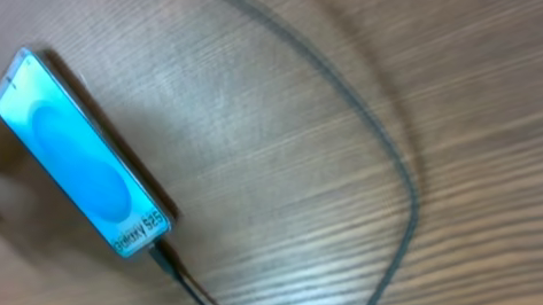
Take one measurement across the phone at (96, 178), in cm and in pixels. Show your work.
True span: about 14.7 cm
Endpoints: (8, 70), (149, 243)
Span in the image = sqrt((149 - 8)^2 + (243 - 70)^2) = 223 px
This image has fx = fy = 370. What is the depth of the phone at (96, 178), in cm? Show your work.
Distance = focal length * true span / span in the image = 370 * 14.7 / 223 = 24.4 cm
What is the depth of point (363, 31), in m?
0.180
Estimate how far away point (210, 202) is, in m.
0.249
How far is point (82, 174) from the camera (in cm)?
26.2
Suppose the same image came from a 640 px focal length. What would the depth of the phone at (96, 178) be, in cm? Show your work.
Distance = focal length * true span / span in the image = 640 * 14.7 / 223 = 42.2 cm
